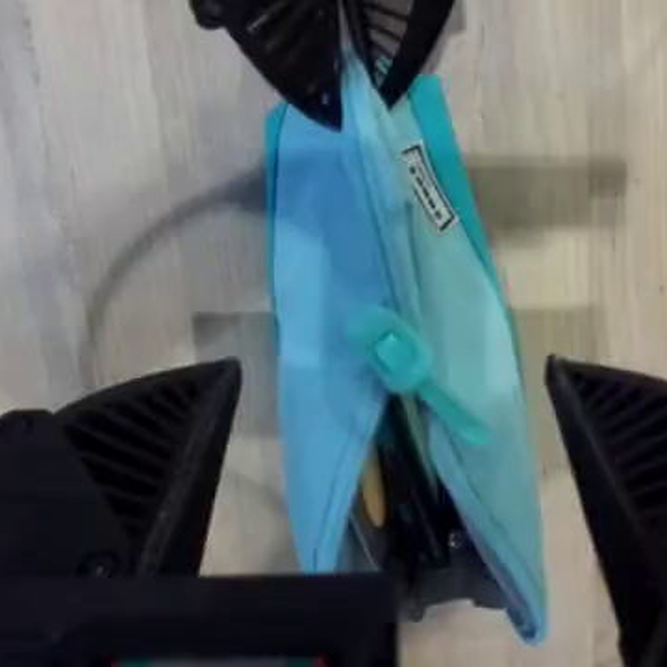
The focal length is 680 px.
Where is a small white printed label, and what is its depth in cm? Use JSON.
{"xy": [441, 213], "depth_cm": 25.7}
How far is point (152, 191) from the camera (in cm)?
29.4
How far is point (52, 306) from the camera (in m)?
0.303
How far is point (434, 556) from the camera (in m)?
0.290
